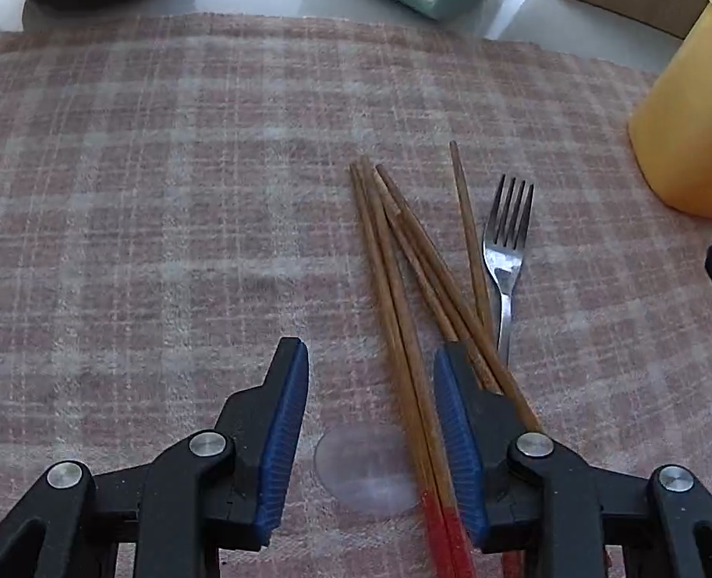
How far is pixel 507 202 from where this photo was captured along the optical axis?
0.834ft

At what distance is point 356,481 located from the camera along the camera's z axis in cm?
18.3

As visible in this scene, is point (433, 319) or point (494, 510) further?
point (433, 319)

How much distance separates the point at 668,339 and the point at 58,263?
13.06 inches

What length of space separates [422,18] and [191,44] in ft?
0.577

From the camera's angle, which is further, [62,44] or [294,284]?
[62,44]

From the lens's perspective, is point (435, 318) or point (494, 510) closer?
point (494, 510)

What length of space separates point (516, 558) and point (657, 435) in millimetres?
111

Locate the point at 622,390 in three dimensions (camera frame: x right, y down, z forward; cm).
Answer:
(14.2, 5.8, 22.6)

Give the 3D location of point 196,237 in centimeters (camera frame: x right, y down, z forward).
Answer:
(-7.2, -2.2, 20.9)

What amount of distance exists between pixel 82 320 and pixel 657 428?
0.292 metres

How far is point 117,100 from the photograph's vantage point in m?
0.228

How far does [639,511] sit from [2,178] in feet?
0.911

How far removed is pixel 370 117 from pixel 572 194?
0.134m

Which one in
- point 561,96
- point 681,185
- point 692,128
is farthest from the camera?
point 561,96

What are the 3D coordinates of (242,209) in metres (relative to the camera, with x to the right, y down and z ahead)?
(-0.054, -0.037, 0.220)

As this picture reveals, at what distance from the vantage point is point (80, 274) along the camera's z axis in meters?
0.188

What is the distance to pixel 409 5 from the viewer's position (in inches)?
12.42

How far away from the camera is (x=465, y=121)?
0.911 feet

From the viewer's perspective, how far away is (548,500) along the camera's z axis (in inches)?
2.57

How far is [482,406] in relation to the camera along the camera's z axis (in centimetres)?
9.1

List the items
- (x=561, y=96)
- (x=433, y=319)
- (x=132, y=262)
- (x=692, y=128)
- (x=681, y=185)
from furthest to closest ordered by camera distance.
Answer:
(x=561, y=96) > (x=681, y=185) > (x=692, y=128) > (x=433, y=319) > (x=132, y=262)

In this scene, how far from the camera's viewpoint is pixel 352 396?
19.7 centimetres
